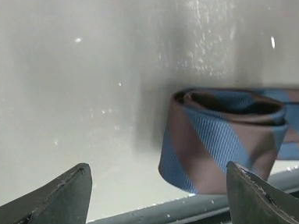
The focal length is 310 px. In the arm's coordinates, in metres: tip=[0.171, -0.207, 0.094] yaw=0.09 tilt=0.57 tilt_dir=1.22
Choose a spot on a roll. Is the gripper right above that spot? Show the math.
Roll: at (225, 137)
Spot straight below the gripper: (128, 118)
Offset right in the picture: about 0.051 m
Offset up in the picture: about -0.001 m
Picture right, in the arm's axes = (cos(yaw), sin(yaw)) = (cos(0.09), sin(0.09)) = (0.996, 0.090)
Picture up, in the arm's axes = (-sin(yaw), cos(yaw)) = (-0.090, 0.996)
Move = offset right * picture right + offset up * picture up = 0.051 * (0.996, 0.090) + (-0.001) * (-0.090, 0.996) = (0.051, 0.004) m
Target = tip + move = (0.171, -0.207) + (0.051, 0.004) = (0.222, -0.203) m
Distance to move = sqrt(0.051^2 + 0.004^2) = 0.051 m
Lined up (within 0.02 m)? 0.051 >= 0.02, so no
